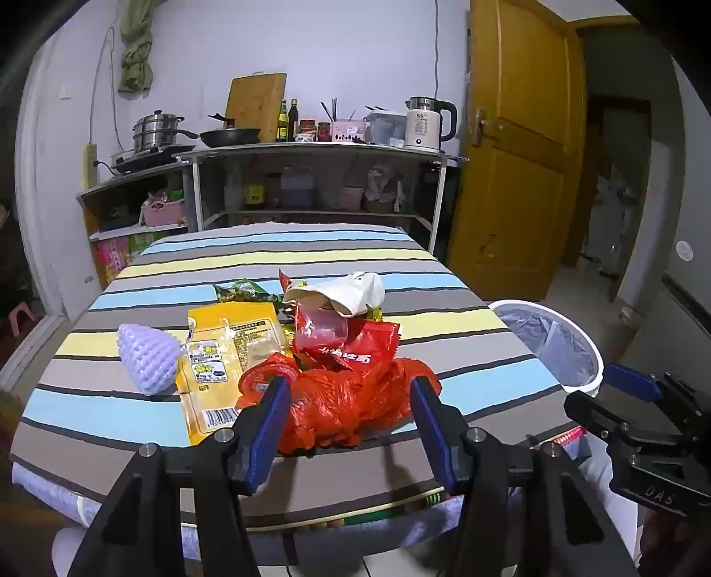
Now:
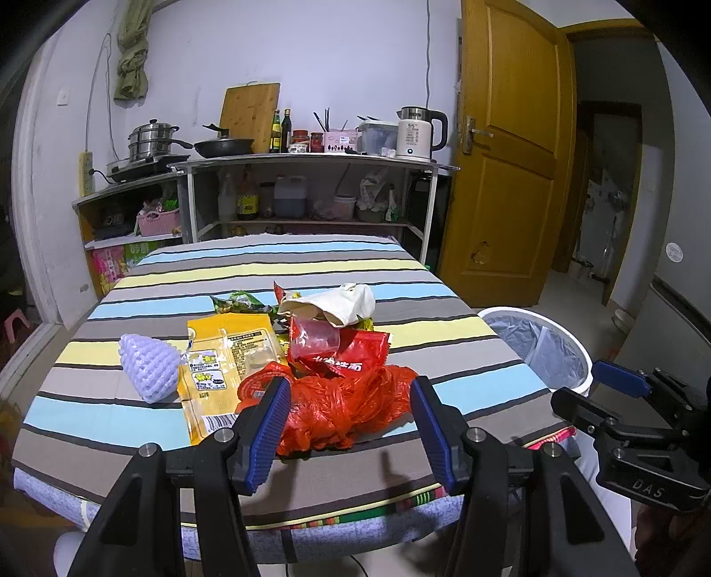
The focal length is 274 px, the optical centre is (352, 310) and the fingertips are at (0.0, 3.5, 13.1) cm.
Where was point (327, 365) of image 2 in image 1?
[334, 357]
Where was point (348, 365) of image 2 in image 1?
[356, 357]
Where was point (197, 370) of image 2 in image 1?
[197, 362]
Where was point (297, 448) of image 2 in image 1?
[300, 446]
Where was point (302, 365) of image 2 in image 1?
[308, 356]
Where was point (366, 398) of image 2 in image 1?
[376, 393]
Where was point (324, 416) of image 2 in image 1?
[330, 412]
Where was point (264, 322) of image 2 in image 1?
[268, 311]
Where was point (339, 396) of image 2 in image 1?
[347, 391]
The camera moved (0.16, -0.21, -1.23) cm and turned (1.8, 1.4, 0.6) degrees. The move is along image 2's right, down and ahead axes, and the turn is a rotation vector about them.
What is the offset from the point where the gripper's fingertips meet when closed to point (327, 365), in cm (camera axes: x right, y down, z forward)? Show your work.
Match in image 1: (334, 357)
Lens distortion: small
With the camera's turn undone = (334, 357) rotated by (-1.8, -1.4, -0.6) degrees = (328, 366)
Disparity in x = 328 − 327 = 1 px, too small to triangulate
Depth by eye ≈ 22.4 cm
Right of the camera = (x − centre x) × depth ÷ focal length = (327 − 352) × 22.4 ÷ 274 = -2.0 cm
Down from the camera = (y − centre y) × depth ÷ focal length = (365 − 310) × 22.4 ÷ 274 = 4.5 cm
Offset = (right, down, depth) − fingertips = (-2.0, 4.5, 22.4) − (0.0, 3.5, 13.1) = (-2.0, 1.0, 9.3) cm
Between the fingers? no
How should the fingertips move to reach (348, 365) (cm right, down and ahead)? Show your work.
Match in image 1: (356, 357)
Lens distortion: small
With the camera's turn undone = (356, 357) rotated by (-1.8, -1.4, -0.6) degrees = (350, 366)
Disparity in x = 350 − 348 = 2 px, too small to triangulate
Depth by eye ≈ 23.8 cm
Right of the camera = (x − centre x) × depth ÷ focal length = (348 − 352) × 23.8 ÷ 274 = -0.3 cm
Down from the camera = (y − centre y) × depth ÷ focal length = (365 − 310) × 23.8 ÷ 274 = 4.8 cm
Offset = (right, down, depth) − fingertips = (-0.3, 4.8, 23.8) − (0.0, 3.5, 13.1) = (-0.3, 1.3, 10.7) cm
Between the fingers? no
